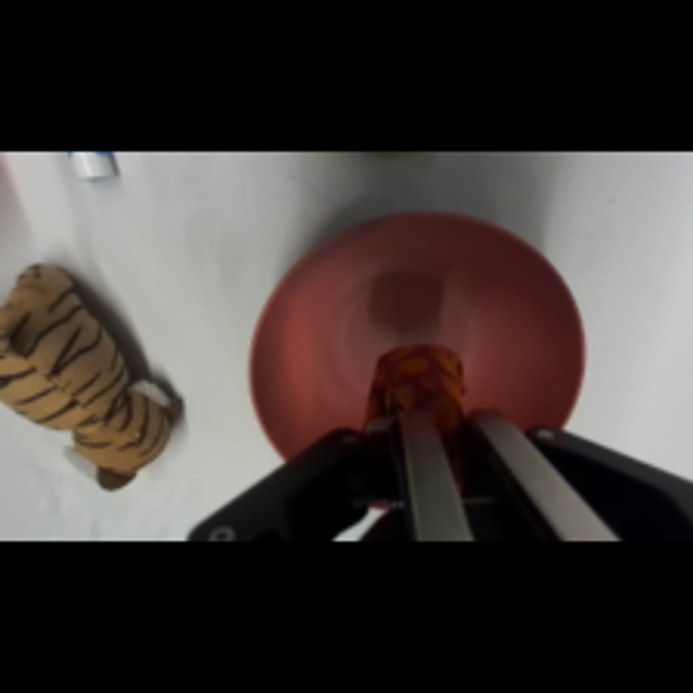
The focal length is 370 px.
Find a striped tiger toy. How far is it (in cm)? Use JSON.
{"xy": [78, 388], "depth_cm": 20.4}
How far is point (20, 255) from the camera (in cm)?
23.1
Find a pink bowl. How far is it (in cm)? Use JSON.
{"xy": [310, 348], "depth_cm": 23.6}
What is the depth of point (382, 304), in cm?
23.5
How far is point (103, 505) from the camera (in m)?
0.307
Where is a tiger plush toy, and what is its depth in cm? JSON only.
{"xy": [416, 372], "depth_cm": 13.9}
